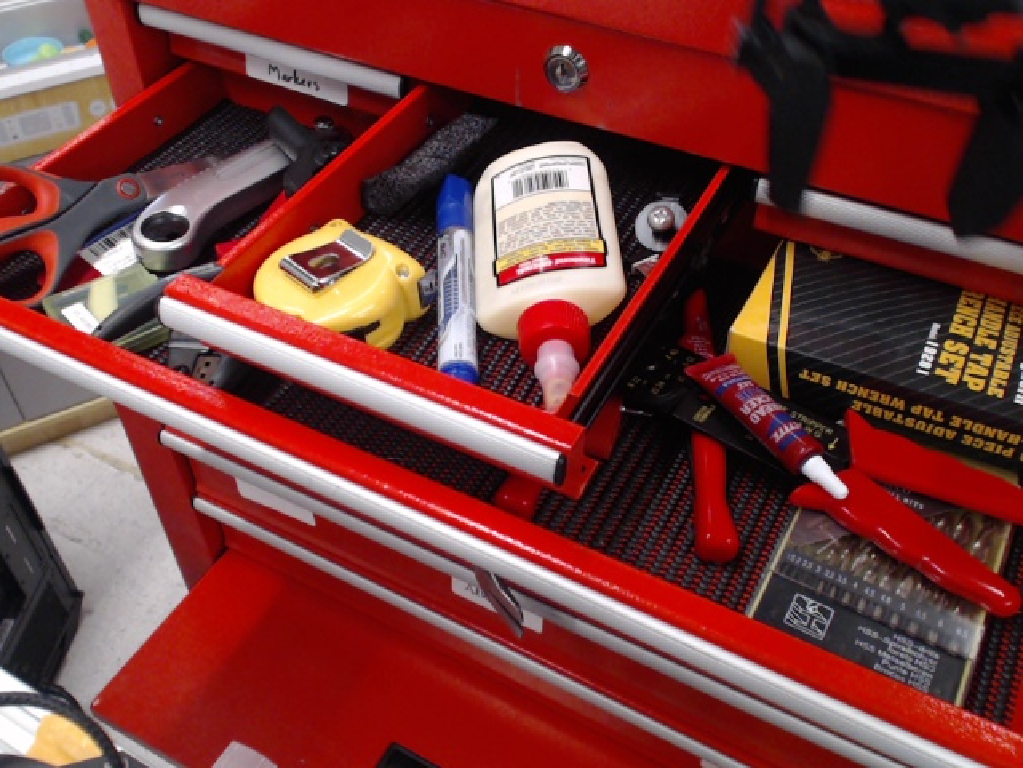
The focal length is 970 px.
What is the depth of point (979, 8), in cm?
23.3
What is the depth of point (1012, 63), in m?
0.254
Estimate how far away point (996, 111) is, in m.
0.256
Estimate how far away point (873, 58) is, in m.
0.253
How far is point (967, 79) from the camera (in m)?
0.251
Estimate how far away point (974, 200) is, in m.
0.271
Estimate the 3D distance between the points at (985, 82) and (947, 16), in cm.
2.7
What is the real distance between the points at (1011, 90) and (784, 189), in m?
0.061
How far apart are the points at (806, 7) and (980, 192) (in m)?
0.070
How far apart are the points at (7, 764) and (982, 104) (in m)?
0.309
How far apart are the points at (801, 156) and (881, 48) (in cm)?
3.3
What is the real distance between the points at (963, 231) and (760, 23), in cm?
8.4
